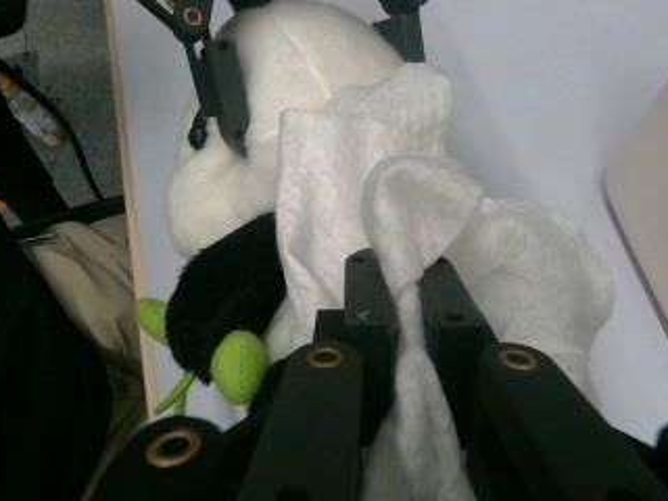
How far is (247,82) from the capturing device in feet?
0.512

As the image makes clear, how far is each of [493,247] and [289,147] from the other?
5.6 cm

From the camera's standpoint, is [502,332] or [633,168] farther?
[633,168]

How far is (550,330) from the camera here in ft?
0.305

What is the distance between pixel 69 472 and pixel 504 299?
13.80 inches

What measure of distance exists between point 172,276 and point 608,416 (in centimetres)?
25.2

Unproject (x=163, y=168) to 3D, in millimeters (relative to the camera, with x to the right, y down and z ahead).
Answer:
(-113, -55, 306)

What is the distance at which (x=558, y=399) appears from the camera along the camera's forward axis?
6.0 cm

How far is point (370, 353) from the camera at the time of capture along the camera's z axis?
0.251 ft

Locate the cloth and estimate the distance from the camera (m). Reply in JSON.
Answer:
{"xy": [376, 178], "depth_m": 0.101}

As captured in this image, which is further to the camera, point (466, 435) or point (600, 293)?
point (600, 293)

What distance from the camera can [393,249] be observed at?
0.310ft

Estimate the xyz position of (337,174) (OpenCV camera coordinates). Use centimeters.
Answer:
(0.1, -1.9, 11.3)

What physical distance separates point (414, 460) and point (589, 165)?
0.917 feet

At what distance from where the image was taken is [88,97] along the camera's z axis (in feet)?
4.002

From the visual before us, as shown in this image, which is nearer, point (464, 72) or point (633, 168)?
point (633, 168)

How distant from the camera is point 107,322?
1.225 ft

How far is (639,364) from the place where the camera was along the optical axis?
0.775 feet
